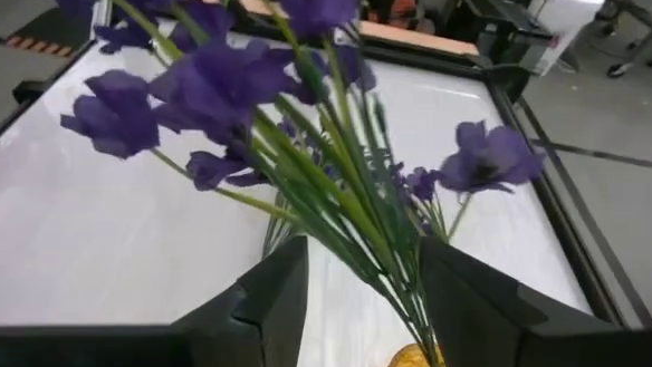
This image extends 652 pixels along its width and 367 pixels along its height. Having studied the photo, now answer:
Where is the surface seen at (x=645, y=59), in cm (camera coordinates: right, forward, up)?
(315.3, 349.7, 122.2)

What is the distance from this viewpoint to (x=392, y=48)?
2.498 ft

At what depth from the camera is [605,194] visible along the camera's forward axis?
200.2 centimetres

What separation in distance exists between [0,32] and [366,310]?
2600 millimetres

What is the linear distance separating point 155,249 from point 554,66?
3.656m

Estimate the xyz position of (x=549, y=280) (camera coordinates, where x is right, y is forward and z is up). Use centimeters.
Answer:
(27.5, 43.4, -11.9)

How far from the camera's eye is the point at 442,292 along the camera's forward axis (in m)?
0.086

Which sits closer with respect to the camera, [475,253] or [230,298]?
[230,298]

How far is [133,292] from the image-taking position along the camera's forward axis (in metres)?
0.334

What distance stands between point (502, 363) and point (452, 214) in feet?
1.444

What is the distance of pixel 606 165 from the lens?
220.4 centimetres

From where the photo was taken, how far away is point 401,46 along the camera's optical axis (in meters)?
0.773

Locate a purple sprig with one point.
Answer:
[250, 87]

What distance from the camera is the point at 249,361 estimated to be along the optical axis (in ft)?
0.175

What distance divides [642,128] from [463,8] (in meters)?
1.692

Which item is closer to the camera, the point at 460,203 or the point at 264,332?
the point at 264,332

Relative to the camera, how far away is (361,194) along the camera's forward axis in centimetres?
11.4

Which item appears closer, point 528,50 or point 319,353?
point 319,353
